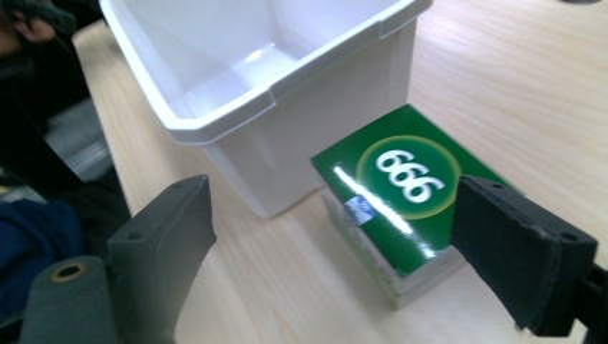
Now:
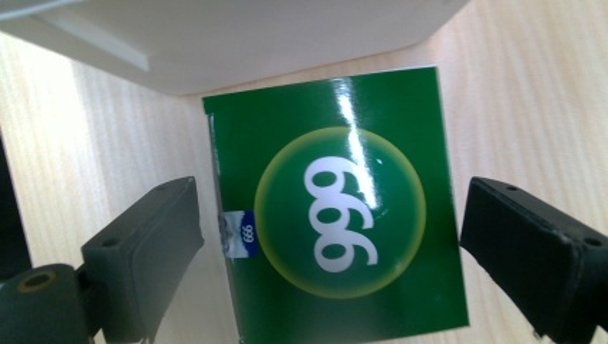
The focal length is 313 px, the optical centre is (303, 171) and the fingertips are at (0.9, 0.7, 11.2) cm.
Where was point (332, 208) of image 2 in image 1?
[402, 173]
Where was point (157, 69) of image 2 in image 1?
[275, 172]
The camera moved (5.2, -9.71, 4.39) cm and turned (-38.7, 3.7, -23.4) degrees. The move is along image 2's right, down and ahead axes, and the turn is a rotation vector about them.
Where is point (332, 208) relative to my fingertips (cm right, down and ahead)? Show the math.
Match in image 1: (402, 173)
Lens distortion: small
With the camera's turn undone = (402, 173) rotated by (38.7, -3.7, 23.4) degrees = (437, -16)
Disparity in y = -16 - 208 = -224 px
Pixels from centre = -16 - 171 = -187 px
Depth = (focal length · move down - pixels from centre · move ahead) / disparity = (313 · (-9.71) - (-187) · 4.39) / (-224) = (-3039.23 - (-820.93)) / (-224) = -2218.3 / (-224) = 9.9 cm
Right of the camera = (x - centre x) · depth / focal length = (332 - 303) · 9.9 / 313 = 0.9 cm
Down from the camera = (y - centre y) · depth / focal length = (208 - 171) · 9.9 / 313 = 1.2 cm
Offset = (right, down, depth) - fingertips = (0.9, 1.2, 9.9) - (0.9, 0.7, 11.2) = (0.0, 0.5, -1.3) cm
Is that point where the fingertips would close? yes
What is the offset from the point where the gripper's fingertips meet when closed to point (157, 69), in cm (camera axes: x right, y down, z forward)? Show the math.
Match in image 1: (275, 172)
Lens distortion: small
With the camera's turn undone = (275, 172) rotated by (38.7, -3.7, 23.4) degrees = (299, -94)
Disparity in y = -94 - 69 = -163 px
Pixels from centre = -94 - 171 = -265 px
Depth = (focal length · move down - pixels from centre · move ahead) / disparity = (313 · (-9.71) - (-265) · 4.39) / (-163) = (-3039.23 - (-1163.35)) / (-163) = -1875.88 / (-163) = 11.5 cm
Right of the camera = (x - centre x) · depth / focal length = (157 - 303) · 11.5 / 313 = -5.4 cm
Down from the camera = (y - centre y) · depth / focal length = (69 - 171) · 11.5 / 313 = -3.7 cm
Offset = (right, down, depth) - fingertips = (-5.4, -3.7, 11.5) - (0.9, 0.7, 11.2) = (-6.3, -4.4, 0.3) cm
Is that point where the fingertips would close? no
